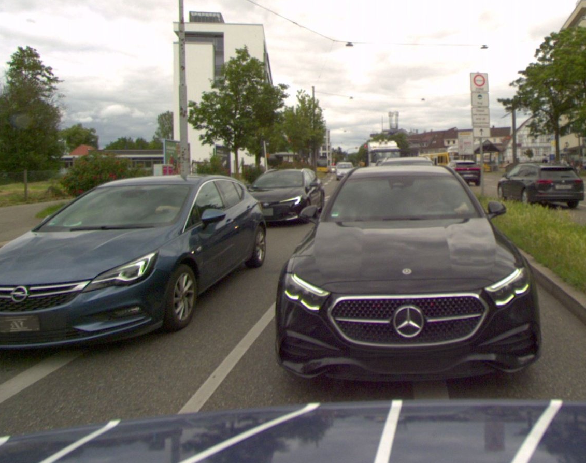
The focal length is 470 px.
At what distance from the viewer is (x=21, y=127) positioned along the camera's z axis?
5247 cm

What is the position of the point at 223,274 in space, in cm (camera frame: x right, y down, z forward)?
(-73, 48, 615)

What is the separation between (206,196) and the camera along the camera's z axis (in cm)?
607

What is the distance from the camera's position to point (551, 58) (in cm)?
3870

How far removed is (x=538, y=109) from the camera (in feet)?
136

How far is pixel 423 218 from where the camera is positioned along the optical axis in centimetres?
517

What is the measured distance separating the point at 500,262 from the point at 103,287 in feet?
10.4

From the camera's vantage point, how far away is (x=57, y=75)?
201ft

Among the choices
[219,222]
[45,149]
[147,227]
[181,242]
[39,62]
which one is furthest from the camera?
[39,62]

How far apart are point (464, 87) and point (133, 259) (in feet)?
36.9

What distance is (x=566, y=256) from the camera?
5.56m

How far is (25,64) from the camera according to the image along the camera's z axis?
2243 inches

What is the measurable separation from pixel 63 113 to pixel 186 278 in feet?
203

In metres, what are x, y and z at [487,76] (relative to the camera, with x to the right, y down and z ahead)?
(5.94, -4.64, 12.98)

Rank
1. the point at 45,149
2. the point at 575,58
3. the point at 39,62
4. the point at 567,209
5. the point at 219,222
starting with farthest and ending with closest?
1. the point at 39,62
2. the point at 45,149
3. the point at 575,58
4. the point at 567,209
5. the point at 219,222

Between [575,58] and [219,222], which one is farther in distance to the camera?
[575,58]

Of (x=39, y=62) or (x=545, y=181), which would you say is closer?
(x=545, y=181)

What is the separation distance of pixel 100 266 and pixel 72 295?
0.34m

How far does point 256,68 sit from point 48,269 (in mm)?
26314

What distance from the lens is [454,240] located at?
3.99m

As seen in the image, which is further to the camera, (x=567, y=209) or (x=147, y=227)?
(x=567, y=209)

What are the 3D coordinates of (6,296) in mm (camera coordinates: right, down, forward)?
(-2112, 455, 4376)

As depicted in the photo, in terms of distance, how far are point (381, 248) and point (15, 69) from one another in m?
63.6
